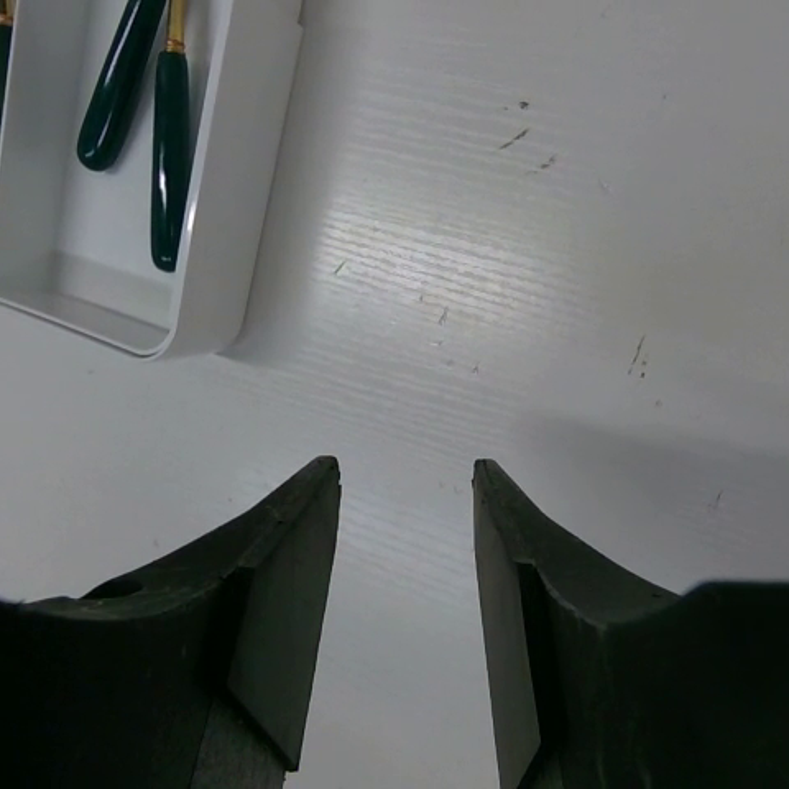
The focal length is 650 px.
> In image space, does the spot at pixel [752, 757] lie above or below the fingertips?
The spot at pixel [752, 757] appears below the fingertips in the photo.
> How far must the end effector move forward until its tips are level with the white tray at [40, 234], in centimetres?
15.6 cm or so.
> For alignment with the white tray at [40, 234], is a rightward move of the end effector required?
No
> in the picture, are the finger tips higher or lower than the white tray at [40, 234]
In the picture, the finger tips appear lower than the white tray at [40, 234].
